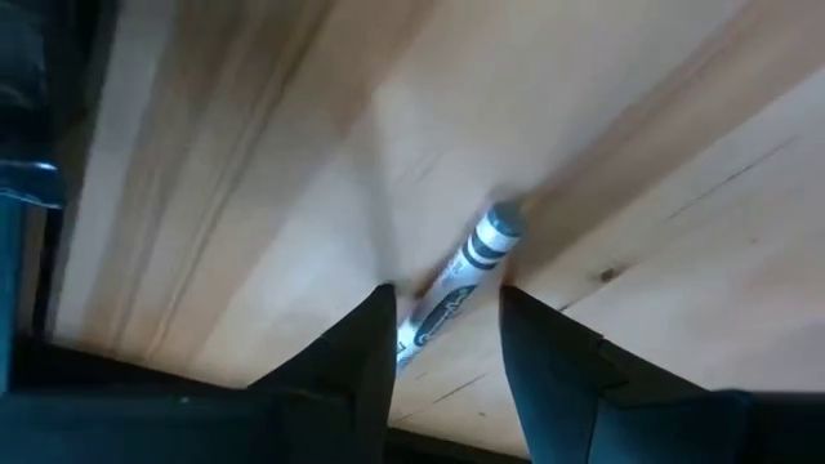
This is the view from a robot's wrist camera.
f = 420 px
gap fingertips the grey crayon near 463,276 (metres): 0.017
